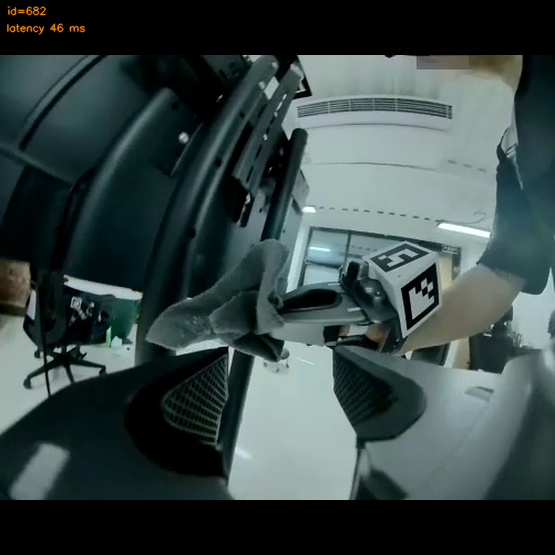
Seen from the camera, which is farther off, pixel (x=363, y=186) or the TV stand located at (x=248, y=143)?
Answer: Pixel (x=363, y=186)
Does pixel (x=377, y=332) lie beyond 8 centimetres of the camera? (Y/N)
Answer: Y
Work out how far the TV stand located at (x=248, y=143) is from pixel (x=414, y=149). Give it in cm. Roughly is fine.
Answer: 190 centimetres
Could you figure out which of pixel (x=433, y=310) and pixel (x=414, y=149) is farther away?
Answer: Pixel (x=414, y=149)
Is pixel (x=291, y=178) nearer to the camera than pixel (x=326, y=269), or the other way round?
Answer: Pixel (x=291, y=178)
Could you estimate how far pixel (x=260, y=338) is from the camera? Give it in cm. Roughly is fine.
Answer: 17 centimetres
